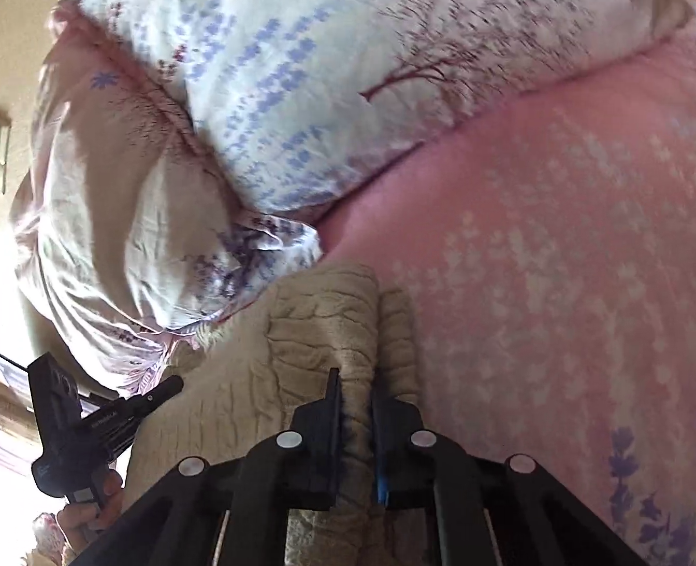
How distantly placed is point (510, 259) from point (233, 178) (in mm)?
195

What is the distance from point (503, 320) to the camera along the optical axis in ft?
0.363

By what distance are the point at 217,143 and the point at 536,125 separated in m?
0.207

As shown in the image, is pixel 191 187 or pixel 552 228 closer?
pixel 552 228

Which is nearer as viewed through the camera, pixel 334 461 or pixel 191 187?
pixel 334 461

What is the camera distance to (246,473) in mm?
61

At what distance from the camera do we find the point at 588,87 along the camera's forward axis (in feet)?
0.374

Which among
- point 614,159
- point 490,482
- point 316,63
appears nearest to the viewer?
point 490,482

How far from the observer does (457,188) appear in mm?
153

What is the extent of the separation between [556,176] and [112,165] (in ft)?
0.968

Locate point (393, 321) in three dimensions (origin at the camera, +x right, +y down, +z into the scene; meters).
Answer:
(0.020, 0.017, 0.140)

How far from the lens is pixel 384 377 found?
12.8cm

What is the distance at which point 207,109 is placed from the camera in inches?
7.14

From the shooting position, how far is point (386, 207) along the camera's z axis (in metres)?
0.185

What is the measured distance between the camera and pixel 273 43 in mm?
133

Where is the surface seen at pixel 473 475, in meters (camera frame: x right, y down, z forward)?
(0.029, 0.044, 0.059)

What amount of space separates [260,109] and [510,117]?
5.69 inches

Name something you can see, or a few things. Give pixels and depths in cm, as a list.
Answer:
- floral white pillow (357,63): 13.4 cm
